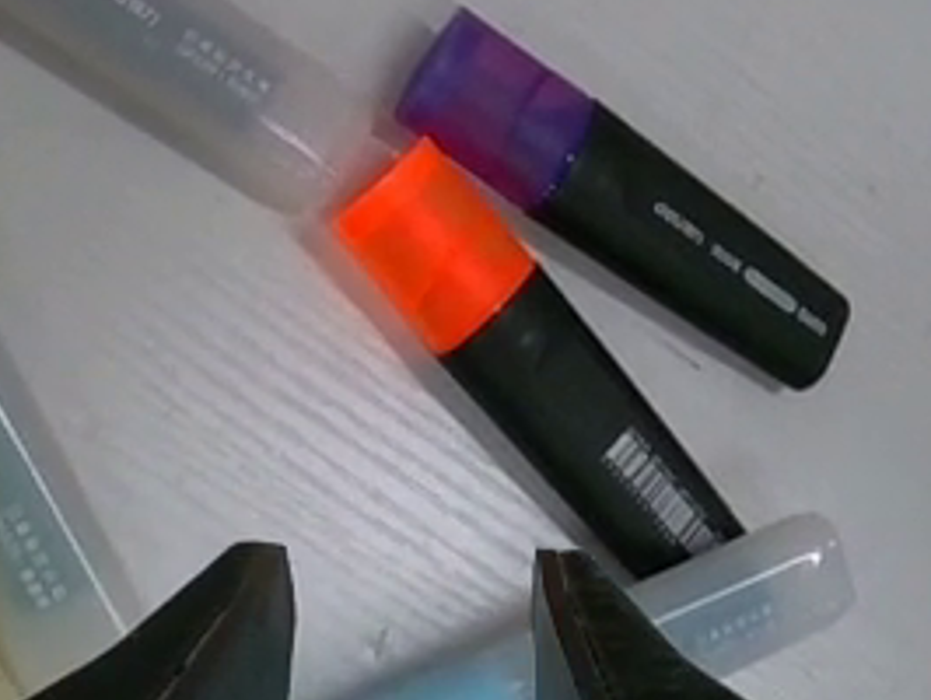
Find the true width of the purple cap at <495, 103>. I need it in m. 0.033
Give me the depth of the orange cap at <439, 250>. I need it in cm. 24.7
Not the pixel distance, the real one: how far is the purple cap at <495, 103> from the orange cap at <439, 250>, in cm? 3.1
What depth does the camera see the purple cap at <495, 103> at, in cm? 25.5
